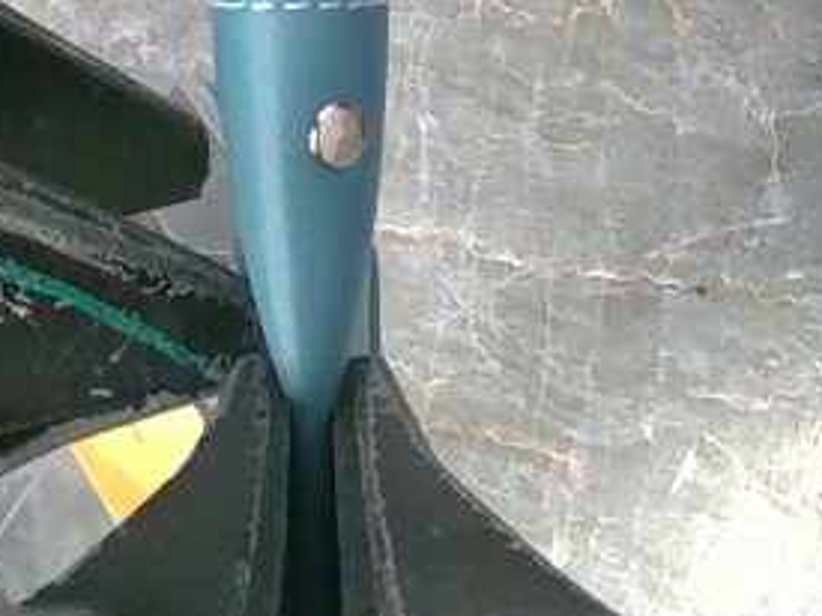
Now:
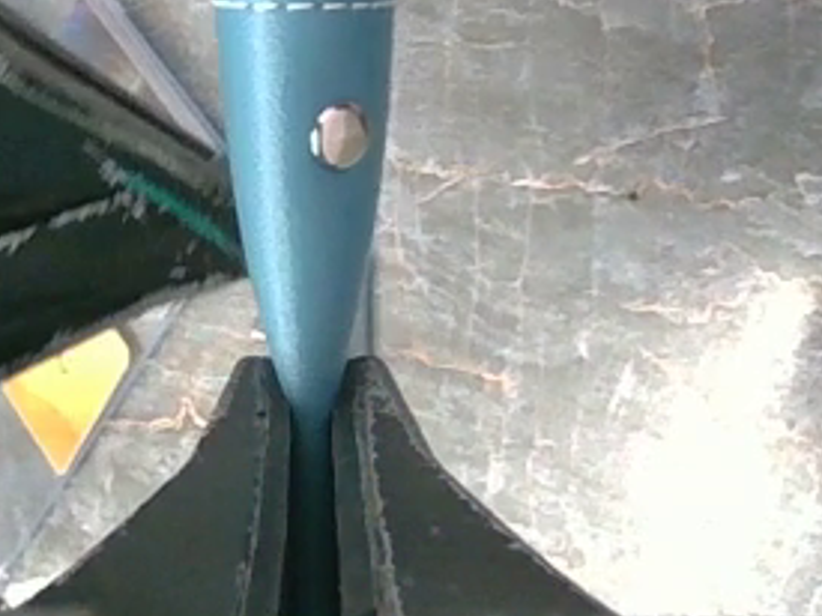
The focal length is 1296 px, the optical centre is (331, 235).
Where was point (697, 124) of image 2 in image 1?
[764, 224]
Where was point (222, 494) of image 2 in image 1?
on the gripper
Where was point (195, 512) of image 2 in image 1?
on the gripper
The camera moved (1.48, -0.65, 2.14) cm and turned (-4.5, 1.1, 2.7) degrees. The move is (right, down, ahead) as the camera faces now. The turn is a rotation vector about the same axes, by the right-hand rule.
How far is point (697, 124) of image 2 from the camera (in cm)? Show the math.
In image 1: (764, 224)
Lens distortion: small
Corrected for the turn = (764, 224) rotated by (4.5, -1.1, -2.7) degrees = (735, 103)
Parallax in x = 735 - 697 = 38 px
Pixels from centre = 735 - 331 = 404 px
Depth = (focal length * move right - pixels from centre * move ahead) / parallax = (1296 * 1.48 - 404 * 2.14) / 38 = (1918.08 - 864.56) / 38 = 1053.52 / 38 = 27.7 cm
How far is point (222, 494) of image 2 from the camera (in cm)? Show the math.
In image 1: it moves with the camera, so can't triangulate
Depth ≈ 9.9 cm
